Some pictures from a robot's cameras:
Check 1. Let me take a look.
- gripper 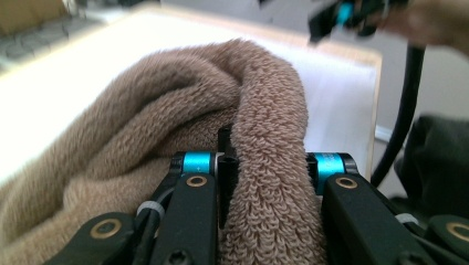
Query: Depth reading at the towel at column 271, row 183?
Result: 74 mm
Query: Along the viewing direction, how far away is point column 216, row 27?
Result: 531 mm
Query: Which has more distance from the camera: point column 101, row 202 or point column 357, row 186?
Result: point column 101, row 202
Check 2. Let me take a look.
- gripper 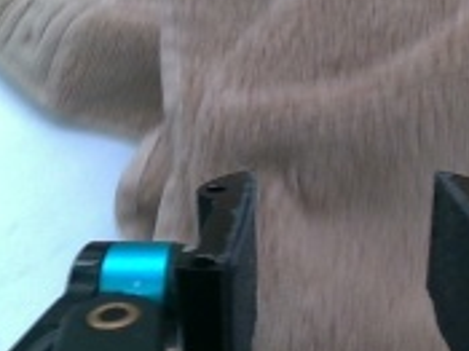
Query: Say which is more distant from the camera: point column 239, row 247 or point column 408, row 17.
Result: point column 408, row 17
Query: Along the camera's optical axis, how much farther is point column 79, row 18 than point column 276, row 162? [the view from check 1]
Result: 1980 mm
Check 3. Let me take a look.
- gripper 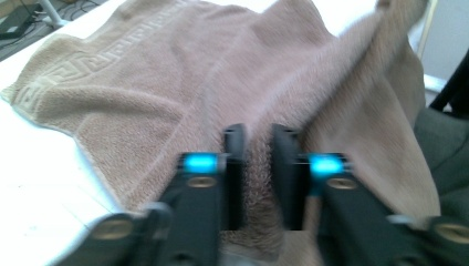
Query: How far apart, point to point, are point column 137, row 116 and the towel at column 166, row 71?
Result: 85 mm
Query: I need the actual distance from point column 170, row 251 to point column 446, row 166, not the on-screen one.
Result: 357 mm
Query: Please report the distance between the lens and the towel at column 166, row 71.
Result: 327 mm
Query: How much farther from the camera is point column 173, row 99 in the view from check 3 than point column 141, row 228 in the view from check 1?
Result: 226 mm
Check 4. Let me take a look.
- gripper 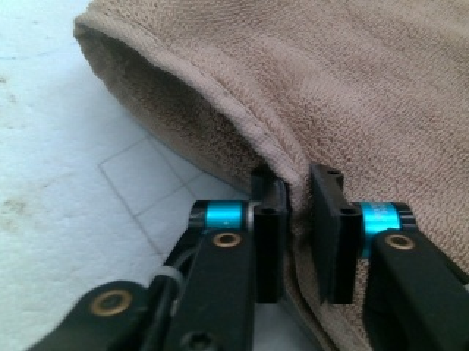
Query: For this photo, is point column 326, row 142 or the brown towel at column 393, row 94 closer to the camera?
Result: point column 326, row 142
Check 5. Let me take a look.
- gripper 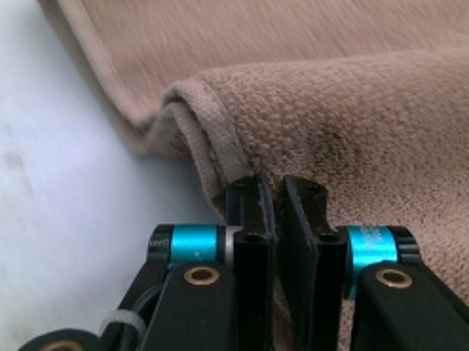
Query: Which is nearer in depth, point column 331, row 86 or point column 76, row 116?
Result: point column 331, row 86
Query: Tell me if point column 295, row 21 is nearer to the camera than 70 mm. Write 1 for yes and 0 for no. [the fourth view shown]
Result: 0
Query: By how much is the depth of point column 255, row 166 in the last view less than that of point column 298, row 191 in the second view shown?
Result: 52 mm
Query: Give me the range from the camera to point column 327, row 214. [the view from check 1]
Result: 74 mm
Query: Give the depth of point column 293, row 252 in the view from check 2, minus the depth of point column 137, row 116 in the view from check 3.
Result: -136 mm
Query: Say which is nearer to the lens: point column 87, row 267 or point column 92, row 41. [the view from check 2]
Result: point column 87, row 267
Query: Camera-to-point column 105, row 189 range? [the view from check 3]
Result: 227 mm
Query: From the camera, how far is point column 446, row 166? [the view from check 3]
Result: 283 mm
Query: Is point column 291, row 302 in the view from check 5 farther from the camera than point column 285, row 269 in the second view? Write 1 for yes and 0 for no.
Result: 0
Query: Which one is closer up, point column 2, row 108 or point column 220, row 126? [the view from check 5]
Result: point column 220, row 126
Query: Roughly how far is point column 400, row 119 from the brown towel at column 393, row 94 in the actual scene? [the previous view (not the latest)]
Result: 14 mm
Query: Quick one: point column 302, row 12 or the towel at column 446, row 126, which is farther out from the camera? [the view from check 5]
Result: point column 302, row 12
